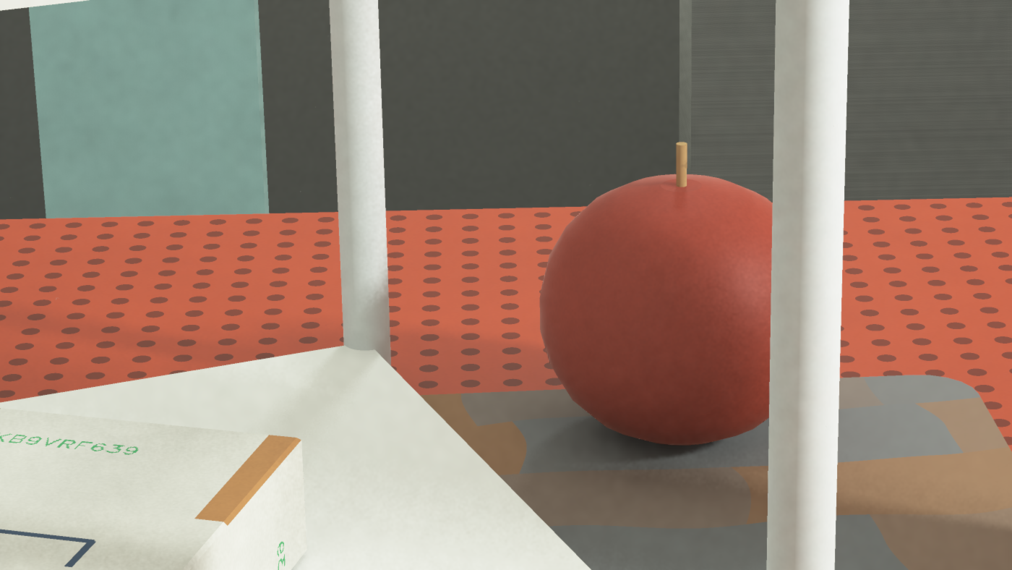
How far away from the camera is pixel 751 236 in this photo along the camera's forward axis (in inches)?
24.61

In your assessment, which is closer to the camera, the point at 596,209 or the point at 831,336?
the point at 831,336

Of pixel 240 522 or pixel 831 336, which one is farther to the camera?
pixel 240 522

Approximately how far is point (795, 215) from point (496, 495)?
0.571ft

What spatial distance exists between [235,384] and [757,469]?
0.422ft

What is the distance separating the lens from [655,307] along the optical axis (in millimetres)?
617

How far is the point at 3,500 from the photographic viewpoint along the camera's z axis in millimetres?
542

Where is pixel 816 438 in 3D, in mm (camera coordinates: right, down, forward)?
(52, 26, 461)

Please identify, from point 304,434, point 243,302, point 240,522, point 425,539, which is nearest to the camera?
point 240,522

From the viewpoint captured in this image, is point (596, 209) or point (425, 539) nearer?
point (425, 539)

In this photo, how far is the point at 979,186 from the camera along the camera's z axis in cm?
326.5

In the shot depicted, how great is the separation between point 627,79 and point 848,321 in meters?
3.16

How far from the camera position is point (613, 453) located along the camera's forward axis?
648mm

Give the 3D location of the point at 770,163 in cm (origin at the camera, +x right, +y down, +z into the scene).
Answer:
(31.3, -14.4, 325.1)

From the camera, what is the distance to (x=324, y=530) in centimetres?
58.9

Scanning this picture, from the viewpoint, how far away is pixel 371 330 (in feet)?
2.24

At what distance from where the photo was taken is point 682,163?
2.085 ft

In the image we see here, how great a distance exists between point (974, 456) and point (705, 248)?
8.4 centimetres

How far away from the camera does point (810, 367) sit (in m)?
0.46

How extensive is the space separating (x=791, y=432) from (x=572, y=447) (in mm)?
194

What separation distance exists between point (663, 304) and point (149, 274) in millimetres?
205

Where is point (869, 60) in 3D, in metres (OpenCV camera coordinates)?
(0.425, -0.262, 3.208)

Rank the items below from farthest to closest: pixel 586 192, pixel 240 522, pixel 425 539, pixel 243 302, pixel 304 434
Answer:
1. pixel 586 192
2. pixel 243 302
3. pixel 304 434
4. pixel 425 539
5. pixel 240 522
